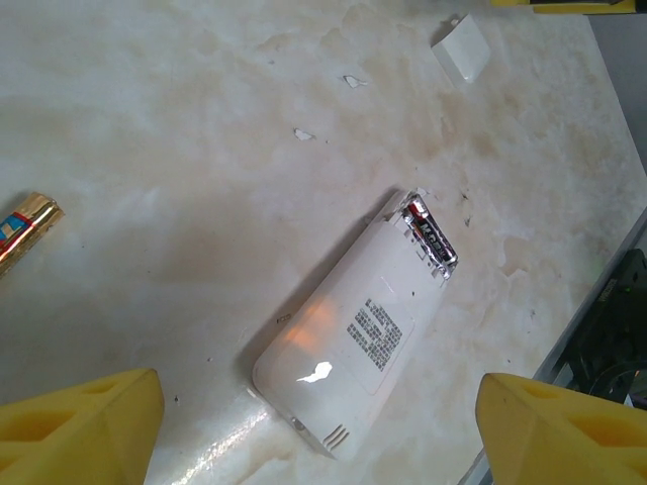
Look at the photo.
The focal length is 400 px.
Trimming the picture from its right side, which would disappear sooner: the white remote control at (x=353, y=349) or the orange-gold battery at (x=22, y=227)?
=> the white remote control
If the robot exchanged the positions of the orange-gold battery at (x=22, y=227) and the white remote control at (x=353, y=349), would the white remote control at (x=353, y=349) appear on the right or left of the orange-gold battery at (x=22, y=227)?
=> left
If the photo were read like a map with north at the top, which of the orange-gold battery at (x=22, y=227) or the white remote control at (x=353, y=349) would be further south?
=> the white remote control
